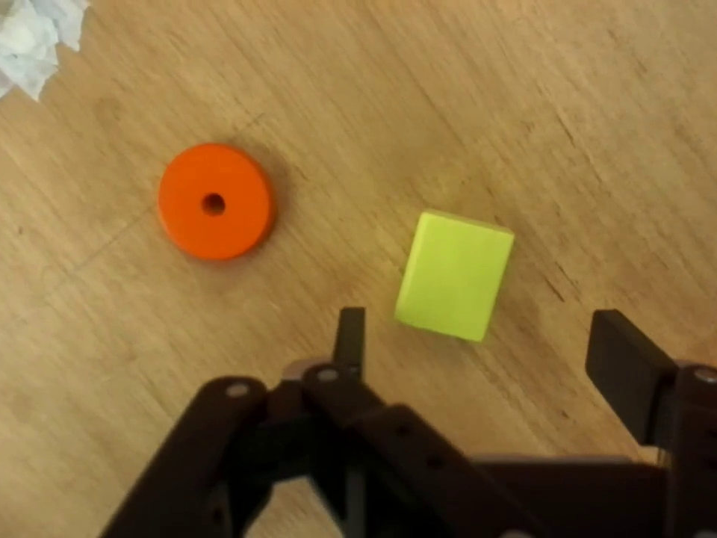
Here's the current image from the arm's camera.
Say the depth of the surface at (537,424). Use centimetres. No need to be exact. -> 20 centimetres
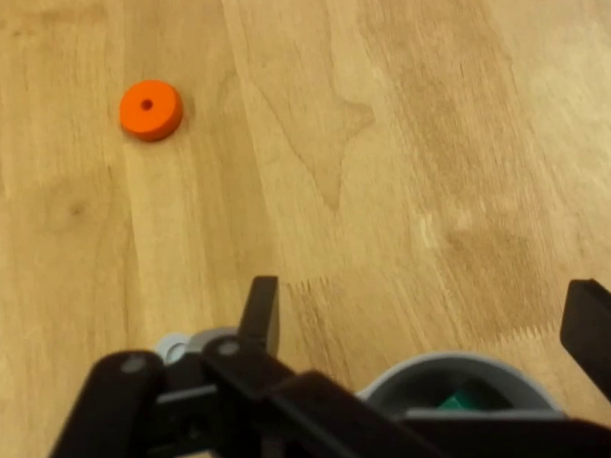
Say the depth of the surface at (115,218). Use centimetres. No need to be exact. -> 31 centimetres
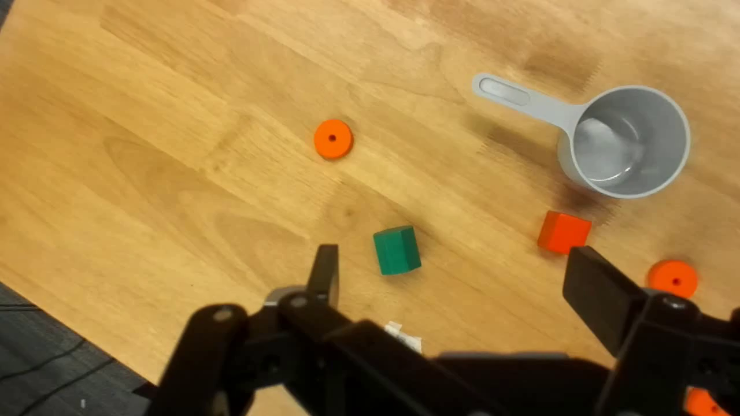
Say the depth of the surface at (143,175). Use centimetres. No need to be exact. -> 43 centimetres
